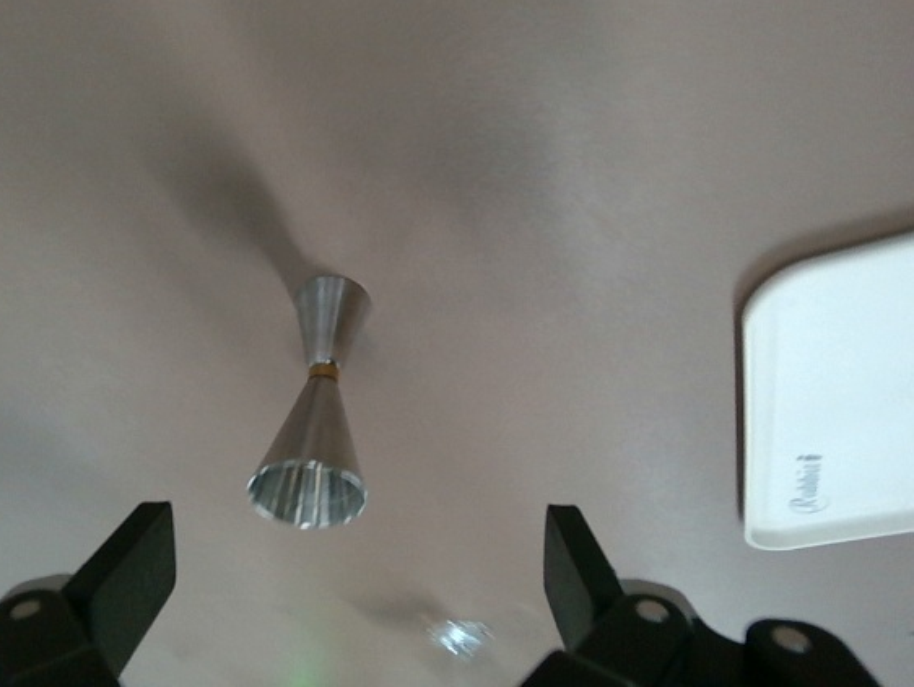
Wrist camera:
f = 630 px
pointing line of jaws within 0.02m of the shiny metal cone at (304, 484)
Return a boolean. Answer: False
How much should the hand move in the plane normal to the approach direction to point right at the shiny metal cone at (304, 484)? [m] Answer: The gripper should go 0.029m left and 0.022m down.
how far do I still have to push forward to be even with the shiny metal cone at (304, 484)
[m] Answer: 0.097m ahead.
